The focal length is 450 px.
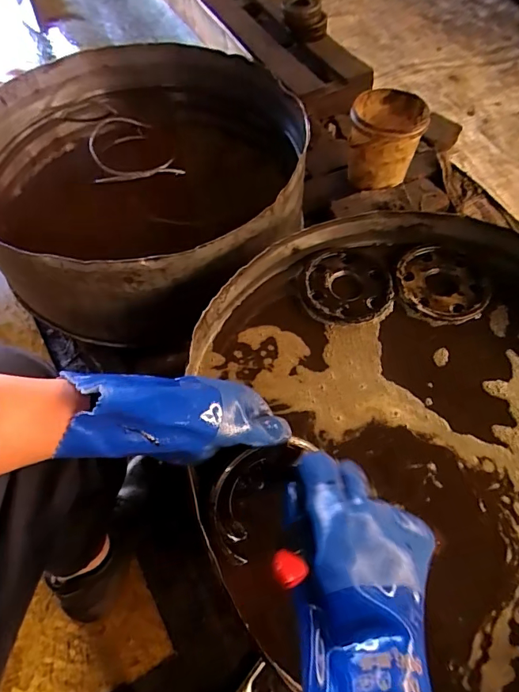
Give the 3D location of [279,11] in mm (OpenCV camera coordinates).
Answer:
(49, -807, 1094)

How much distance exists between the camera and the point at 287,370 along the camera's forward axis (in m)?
0.539

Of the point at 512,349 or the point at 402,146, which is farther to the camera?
the point at 402,146

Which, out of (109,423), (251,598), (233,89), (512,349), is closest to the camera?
(109,423)

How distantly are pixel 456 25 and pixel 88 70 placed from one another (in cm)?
105.1

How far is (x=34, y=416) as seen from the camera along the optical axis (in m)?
0.328

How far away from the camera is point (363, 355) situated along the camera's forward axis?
0.545m

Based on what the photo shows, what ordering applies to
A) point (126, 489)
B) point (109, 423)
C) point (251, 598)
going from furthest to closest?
point (126, 489) > point (251, 598) > point (109, 423)

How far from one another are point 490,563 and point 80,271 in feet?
1.819

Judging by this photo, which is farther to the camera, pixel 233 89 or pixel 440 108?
pixel 440 108

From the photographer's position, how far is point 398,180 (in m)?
0.962

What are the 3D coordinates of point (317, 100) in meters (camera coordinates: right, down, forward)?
(0.140, -0.590, 1.088)

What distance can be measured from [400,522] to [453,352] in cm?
27.2

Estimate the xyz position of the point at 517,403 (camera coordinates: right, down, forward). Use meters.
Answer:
(0.290, 0.064, 0.508)

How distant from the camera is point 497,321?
559mm

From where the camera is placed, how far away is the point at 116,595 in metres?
0.670

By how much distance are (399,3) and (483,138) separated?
0.535m

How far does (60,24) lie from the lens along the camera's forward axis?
1325mm

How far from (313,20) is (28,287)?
957mm

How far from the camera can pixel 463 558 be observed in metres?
0.434

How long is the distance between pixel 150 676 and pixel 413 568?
492 millimetres

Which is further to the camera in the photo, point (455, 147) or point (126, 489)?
point (455, 147)

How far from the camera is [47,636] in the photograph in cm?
64.8
